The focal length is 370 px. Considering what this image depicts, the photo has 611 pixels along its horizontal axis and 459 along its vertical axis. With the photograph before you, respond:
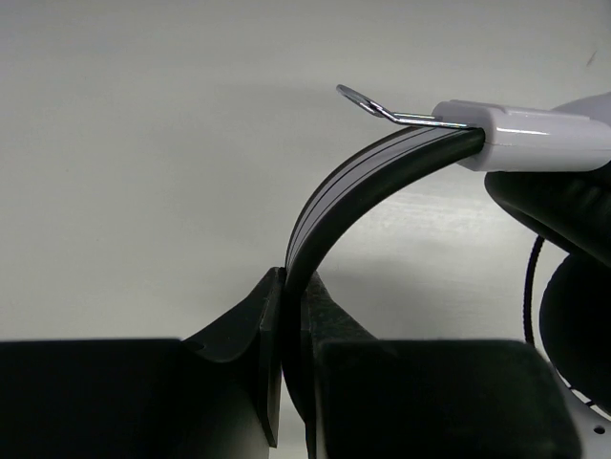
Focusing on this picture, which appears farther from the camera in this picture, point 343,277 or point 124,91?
point 124,91

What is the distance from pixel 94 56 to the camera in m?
0.351

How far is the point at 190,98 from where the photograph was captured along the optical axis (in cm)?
34.6

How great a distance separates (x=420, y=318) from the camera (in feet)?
1.047

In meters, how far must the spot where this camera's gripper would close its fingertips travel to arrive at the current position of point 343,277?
0.179

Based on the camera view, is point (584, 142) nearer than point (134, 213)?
Yes

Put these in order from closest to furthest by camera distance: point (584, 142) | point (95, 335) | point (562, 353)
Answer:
point (584, 142), point (562, 353), point (95, 335)

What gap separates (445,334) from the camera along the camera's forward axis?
1.042 feet

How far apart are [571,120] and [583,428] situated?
13.4 centimetres

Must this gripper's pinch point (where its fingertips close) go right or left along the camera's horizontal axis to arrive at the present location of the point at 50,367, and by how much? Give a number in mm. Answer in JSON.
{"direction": "left", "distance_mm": 17}

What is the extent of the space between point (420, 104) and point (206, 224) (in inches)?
8.83

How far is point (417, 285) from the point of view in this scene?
32.3 cm

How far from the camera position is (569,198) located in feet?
0.359

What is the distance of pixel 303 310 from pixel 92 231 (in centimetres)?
29.7

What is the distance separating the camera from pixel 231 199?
332 mm

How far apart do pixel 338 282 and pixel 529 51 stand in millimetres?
287

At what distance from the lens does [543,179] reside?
0.379 ft

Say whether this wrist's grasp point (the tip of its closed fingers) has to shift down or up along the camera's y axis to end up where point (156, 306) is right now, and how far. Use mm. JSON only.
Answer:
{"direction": "down", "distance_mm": 45}

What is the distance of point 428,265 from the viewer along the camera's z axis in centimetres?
32.5

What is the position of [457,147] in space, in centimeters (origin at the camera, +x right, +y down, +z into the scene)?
(3.8, -2.2, 9.5)

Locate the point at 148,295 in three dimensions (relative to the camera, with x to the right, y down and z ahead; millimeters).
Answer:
(-138, 52, 320)

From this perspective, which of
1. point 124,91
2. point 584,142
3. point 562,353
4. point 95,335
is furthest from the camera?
point 124,91

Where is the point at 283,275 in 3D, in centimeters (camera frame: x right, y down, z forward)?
(-0.9, 1.5, 13.4)

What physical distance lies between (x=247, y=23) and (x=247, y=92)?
0.071 metres

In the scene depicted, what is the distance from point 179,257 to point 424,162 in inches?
10.68

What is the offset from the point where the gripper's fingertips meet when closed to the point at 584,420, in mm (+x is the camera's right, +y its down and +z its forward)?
(122, 62, 6)

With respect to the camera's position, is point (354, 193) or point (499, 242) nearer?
point (354, 193)
